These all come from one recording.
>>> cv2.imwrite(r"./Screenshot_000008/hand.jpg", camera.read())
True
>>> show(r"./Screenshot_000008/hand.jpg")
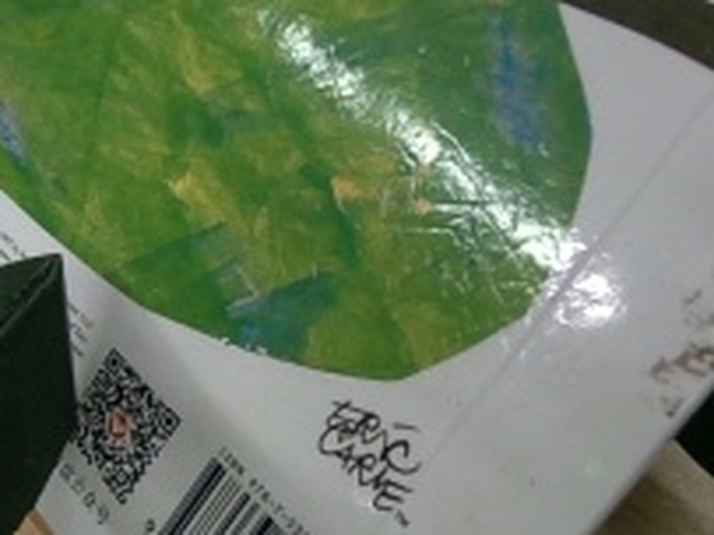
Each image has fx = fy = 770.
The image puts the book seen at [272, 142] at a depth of 8 centimeters.
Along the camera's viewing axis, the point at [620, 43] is 7 centimeters out.
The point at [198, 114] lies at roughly 8 centimeters from the camera.
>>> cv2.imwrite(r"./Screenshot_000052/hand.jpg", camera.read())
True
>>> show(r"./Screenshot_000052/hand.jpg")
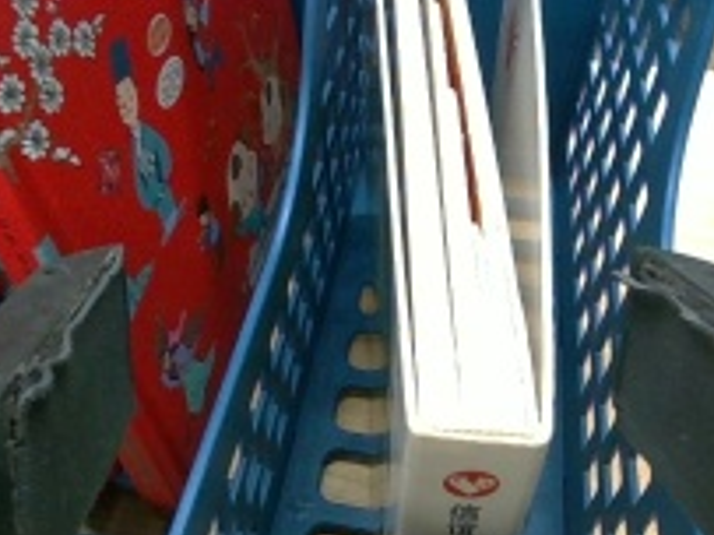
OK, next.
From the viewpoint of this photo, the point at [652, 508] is 15 centimeters away.
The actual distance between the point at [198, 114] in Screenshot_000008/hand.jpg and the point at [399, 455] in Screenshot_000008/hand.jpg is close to 4 centimeters.
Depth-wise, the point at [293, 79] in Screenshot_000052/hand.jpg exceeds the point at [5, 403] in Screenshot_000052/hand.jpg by 22 centimeters.
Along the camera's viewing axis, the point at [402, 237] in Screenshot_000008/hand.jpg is 7 centimeters out.
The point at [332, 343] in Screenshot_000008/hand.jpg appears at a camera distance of 8 centimeters.
